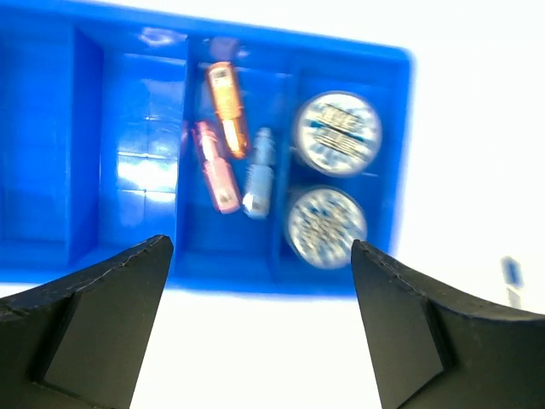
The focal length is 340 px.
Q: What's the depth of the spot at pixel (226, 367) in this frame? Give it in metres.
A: around 0.357 m
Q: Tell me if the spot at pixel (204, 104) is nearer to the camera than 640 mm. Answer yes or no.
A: yes
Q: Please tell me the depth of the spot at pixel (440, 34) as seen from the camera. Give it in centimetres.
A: around 33.7 cm
